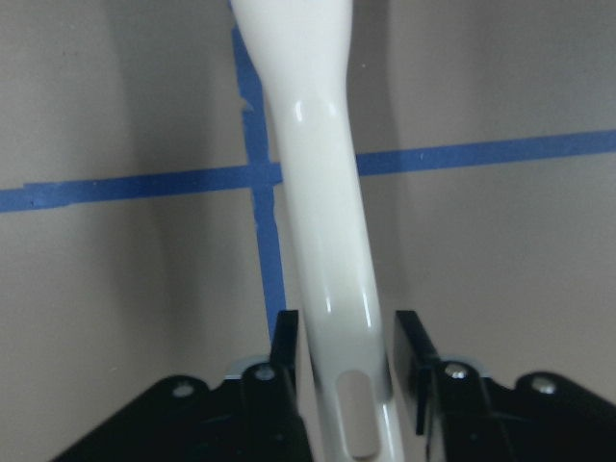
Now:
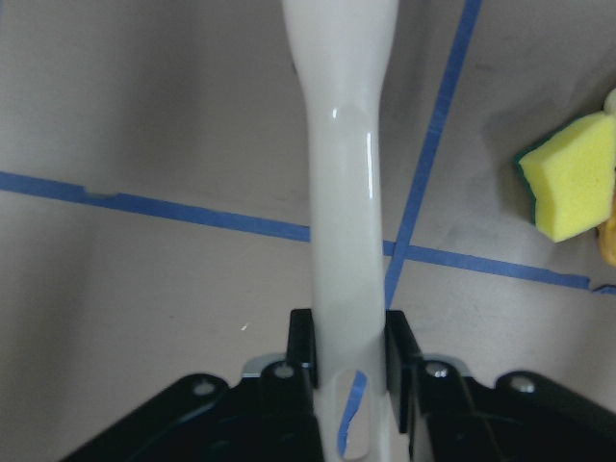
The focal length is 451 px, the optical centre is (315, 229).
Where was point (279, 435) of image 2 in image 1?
on the gripper
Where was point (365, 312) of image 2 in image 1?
moved
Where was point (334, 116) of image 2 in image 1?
moved
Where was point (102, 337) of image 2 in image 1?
out of view
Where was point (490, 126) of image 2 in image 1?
out of view
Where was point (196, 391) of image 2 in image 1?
on the gripper
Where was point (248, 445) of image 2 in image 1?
on the gripper
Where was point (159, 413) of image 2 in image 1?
on the gripper
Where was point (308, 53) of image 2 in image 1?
moved
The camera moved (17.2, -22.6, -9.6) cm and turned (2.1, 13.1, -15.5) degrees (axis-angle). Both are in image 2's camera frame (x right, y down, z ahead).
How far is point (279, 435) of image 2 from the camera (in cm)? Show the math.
Same point in image 1: it moves with the camera, so can't triangulate
Depth ≈ 8.3 cm
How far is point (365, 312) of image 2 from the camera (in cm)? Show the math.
Same point in image 1: it moved, so can't triangulate
Depth ≈ 12.7 cm
